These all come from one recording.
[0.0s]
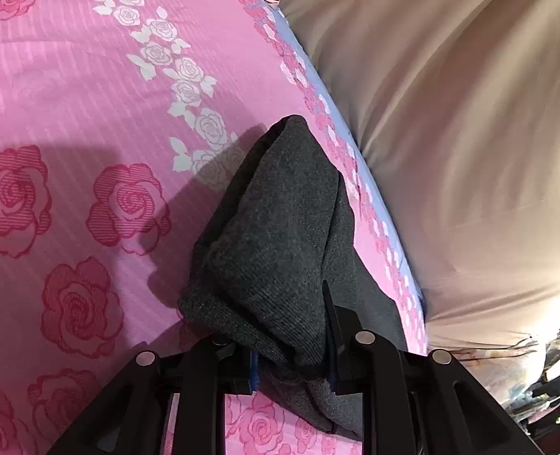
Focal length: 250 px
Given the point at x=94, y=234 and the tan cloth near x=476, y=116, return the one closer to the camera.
the point at x=94, y=234
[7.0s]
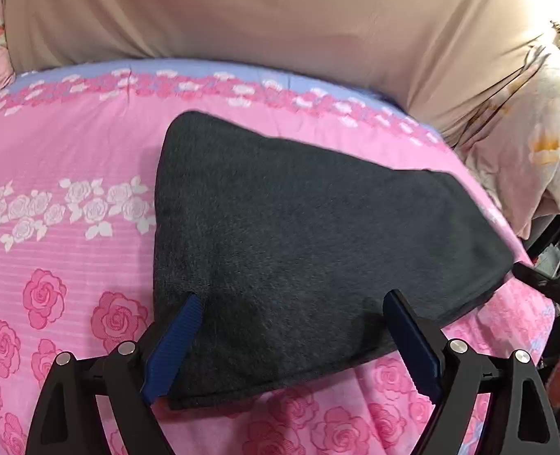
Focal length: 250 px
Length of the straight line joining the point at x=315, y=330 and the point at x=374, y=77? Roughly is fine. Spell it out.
sixty-three centimetres
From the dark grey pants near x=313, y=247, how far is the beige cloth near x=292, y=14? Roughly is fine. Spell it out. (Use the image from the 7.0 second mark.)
forty-three centimetres
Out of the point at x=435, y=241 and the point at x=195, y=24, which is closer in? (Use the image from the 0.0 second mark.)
the point at x=195, y=24
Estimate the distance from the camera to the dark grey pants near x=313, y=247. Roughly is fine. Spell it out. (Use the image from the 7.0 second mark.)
sixteen centimetres
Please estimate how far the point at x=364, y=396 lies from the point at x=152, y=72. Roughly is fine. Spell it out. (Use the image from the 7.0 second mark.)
fifty-one centimetres
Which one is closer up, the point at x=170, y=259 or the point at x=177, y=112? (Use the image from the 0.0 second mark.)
the point at x=170, y=259
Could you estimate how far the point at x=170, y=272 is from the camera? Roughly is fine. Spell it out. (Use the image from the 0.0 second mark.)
ten centimetres
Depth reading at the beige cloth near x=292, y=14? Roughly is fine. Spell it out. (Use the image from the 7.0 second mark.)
thirty-three centimetres
